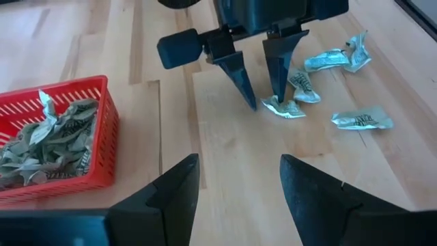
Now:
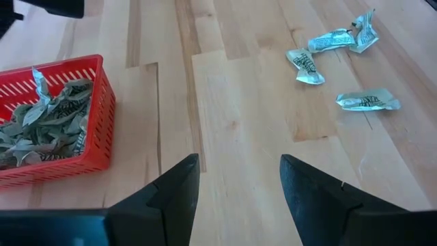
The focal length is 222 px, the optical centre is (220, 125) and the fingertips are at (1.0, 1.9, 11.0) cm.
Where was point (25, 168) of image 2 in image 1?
[32, 187]
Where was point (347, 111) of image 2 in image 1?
[342, 130]
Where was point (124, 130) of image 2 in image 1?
[127, 147]
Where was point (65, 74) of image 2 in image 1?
[70, 94]
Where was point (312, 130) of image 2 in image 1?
[308, 148]
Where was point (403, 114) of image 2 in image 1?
[396, 132]
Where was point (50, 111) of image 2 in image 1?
[56, 131]
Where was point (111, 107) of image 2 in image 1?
[115, 124]
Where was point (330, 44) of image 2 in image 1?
[326, 63]
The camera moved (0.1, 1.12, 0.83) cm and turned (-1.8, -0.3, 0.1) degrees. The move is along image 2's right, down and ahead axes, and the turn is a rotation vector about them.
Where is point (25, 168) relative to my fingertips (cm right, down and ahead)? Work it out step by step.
Match in image 1: (32, 187)
Lens distortion: small
With the camera's turn undone = (32, 187) rotated by (1.8, 0.3, -0.1) degrees = (36, 180)
Shift in y = 180 − 168 = 12 px
Pixels from centre = 180 − 125 = 55 px
Depth = (focal length × move down − pixels from centre × move ahead) / shift = (222 × 1.12 − 55 × 0.83) / 12 = (248.64 − 45.65) / 12 = 202.99 / 12 = 16.9 cm
Right of the camera ≈ -15.1 cm
Down from the camera ≈ 3.3 cm
From the fingertips = (right, down, depth) − fingertips = (-15.1, 3.3, 16.9) − (1.0, 1.9, 11.0) = (-16.1, 1.4, 5.9) cm
Between the fingers? no
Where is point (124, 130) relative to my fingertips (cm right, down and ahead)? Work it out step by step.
Match in image 1: (127, 147)
Lens distortion: small
With the camera's turn undone = (127, 147) rotated by (1.8, 0.3, -0.1) degrees = (129, 140)
Shift in y = 140 − 130 = 10 px
Pixels from centre = 140 − 125 = 15 px
Depth = (focal length × move down − pixels from centre × move ahead) / shift = (222 × 1.12 − 15 × 0.83) / 10 = (248.64 − 12.45) / 10 = 236.19 / 10 = 23.6 cm
Right of the camera = (x − centre x) × depth / focal length = (124 − 220) × 23.6 / 222 = -10.2 cm
Down from the camera = (y − centre y) × depth / focal length = (130 − 125) × 23.6 / 222 = 0.5 cm
From the fingertips = (right, down, depth) − fingertips = (-10.2, 0.5, 23.6) − (1.0, 1.9, 11.0) = (-11.2, -1.4, 12.6) cm
Between the fingers? no
